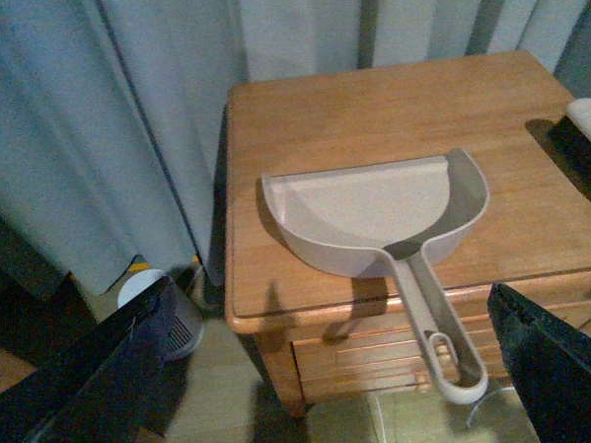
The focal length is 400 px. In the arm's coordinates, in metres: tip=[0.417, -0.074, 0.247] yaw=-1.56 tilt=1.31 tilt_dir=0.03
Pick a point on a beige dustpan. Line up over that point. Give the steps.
Beige dustpan: pixel (366, 206)
Where the gripper would land: below the picture
Error right in the picture ≈ 0.056 m
Error up in the picture ≈ 0.255 m
Picture right, in the arm's axes = (cos(yaw), sin(yaw)) = (cos(-1.56), sin(-1.56)) = (0.011, -1.000)
Picture up, in the arm's axes = (-sin(yaw), cos(yaw)) = (1.000, 0.011)
Move = error right × picture right + error up × picture up = 0.056 × (0.011, -1.000) + 0.255 × (1.000, 0.011) = (0.256, -0.053) m
Goal = tip + move = (0.417, -0.074) + (0.256, -0.053) = (0.673, -0.127) m
Length of the move = √(0.256² + (-0.053)²) = 0.261 m
Lined up before the move (within 0.02 m)? 0.261 ≥ 0.02, so no
